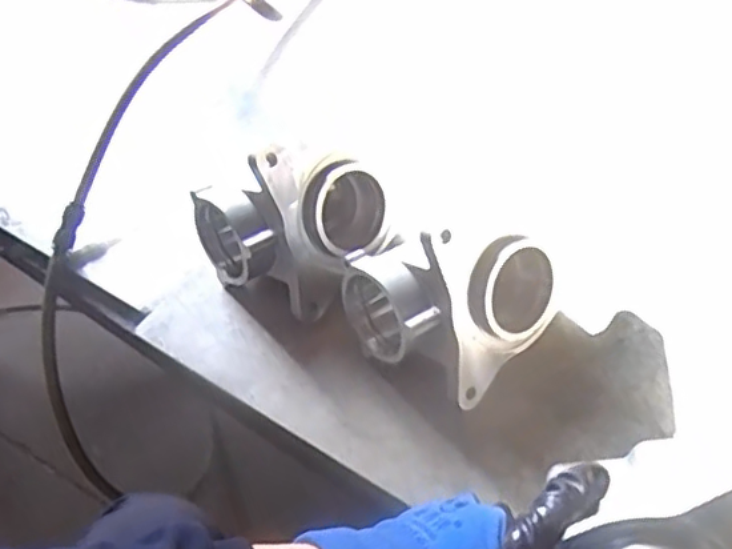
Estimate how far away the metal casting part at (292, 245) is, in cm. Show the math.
Edge pixels: (198, 237), (391, 237)
Physical size ≈ 14.9 cm
Size in pixels = 391 - 198 = 193 px
Focal length ≈ 760 px
Depth = focal length * physical size / size in pixels = 760 * 14.9 / 193 = 58.7 cm
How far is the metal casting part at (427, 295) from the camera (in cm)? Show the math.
Edge pixels: (341, 301), (557, 301)
Physical size ≈ 15.1 cm
Size in pixels = 557 - 341 = 216 px
Depth = focal length * physical size / size in pixels = 760 * 15.1 / 216 = 53.1 cm
